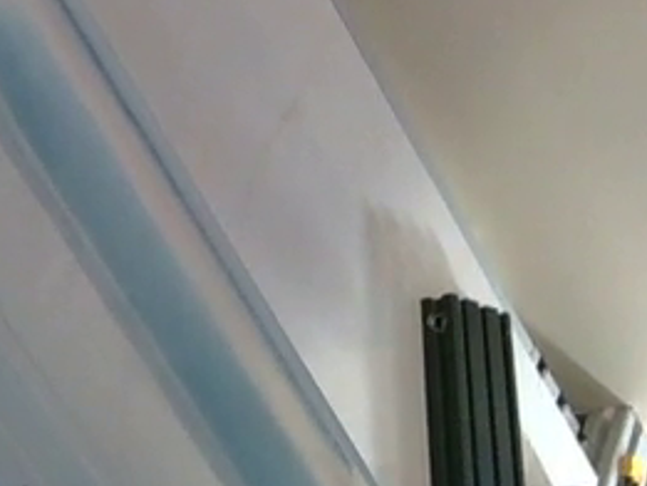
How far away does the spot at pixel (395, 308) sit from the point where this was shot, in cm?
Maybe 52.8 cm.
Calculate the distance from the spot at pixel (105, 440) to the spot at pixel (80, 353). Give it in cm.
They're about 3.1 cm apart.
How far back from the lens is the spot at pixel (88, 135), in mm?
378 mm or so.
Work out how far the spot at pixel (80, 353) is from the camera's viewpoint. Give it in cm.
33.6 cm.
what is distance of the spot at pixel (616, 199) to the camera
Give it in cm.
It's about 63.9 cm away.
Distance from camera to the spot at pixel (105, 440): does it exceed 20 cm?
yep
